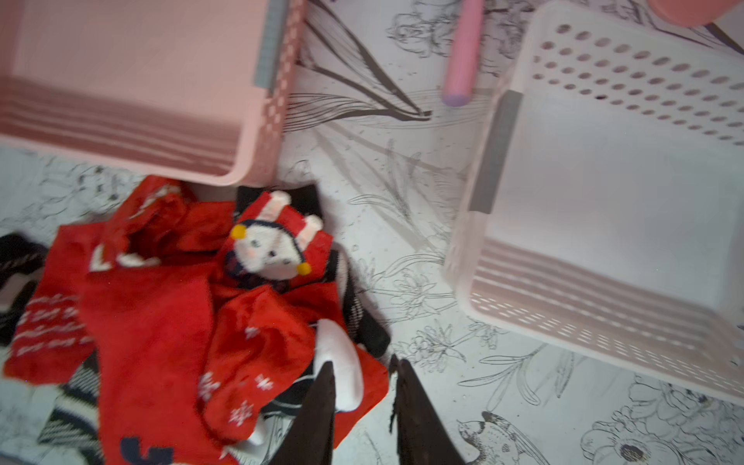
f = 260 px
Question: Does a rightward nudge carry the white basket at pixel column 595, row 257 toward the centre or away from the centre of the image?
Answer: away from the centre

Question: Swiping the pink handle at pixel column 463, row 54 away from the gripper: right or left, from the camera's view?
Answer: right

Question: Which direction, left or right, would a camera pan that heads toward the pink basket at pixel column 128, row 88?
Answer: left

